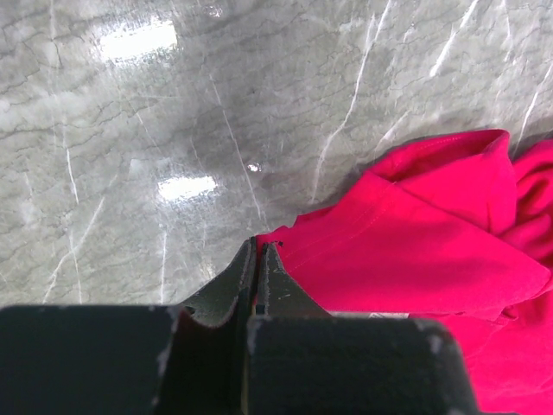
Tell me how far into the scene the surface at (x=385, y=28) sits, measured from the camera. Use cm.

18.2cm

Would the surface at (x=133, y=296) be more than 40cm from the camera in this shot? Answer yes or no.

No

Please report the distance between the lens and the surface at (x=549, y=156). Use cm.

22.0cm

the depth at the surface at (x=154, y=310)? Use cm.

3.4cm

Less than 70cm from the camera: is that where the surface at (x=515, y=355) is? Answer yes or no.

Yes

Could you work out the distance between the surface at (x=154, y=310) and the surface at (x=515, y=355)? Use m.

0.382m

